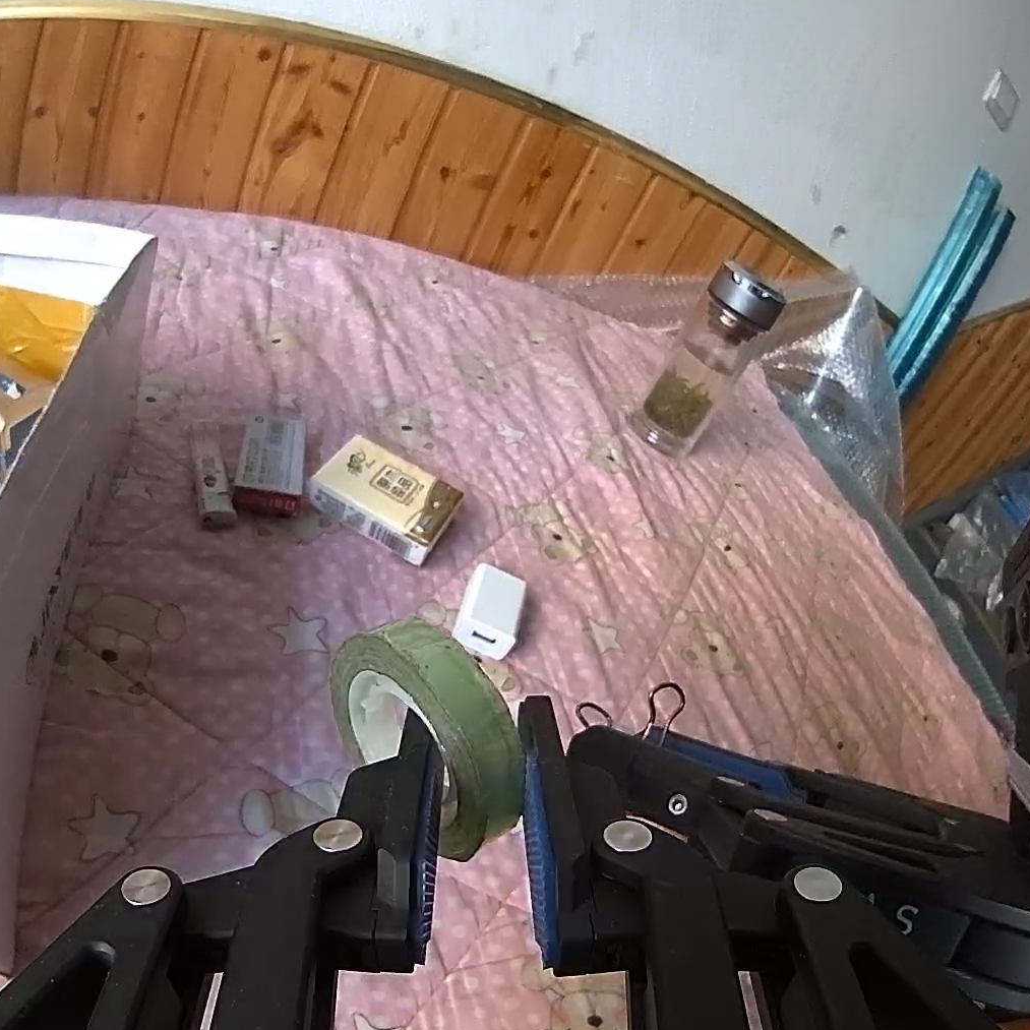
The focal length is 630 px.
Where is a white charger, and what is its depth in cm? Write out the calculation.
Pixel: (490, 626)
Edge pixels: (461, 603), (519, 622)
Apparent size = √((519 − 461)² + (622 − 603)²) = 61 px
Actual size ≈ 3.1 cm
Depth = focal length × actual size ÷ apparent size = 630 × 3.1 ÷ 61 = 32.0 cm
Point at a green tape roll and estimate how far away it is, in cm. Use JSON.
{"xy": [479, 729], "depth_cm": 10.3}
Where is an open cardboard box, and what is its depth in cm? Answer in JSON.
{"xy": [5, 591], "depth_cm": 13.9}
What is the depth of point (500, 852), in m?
0.247
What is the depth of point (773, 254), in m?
0.770
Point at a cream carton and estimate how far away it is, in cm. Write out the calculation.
Pixel: (386, 499)
Edge pixels: (325, 462), (444, 532)
Apparent size = √((444 − 325)² + (532 − 462)²) = 138 px
Actual size ≈ 7.7 cm
Depth = focal length × actual size ÷ apparent size = 630 × 7.7 ÷ 138 = 35.2 cm
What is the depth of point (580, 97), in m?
0.572
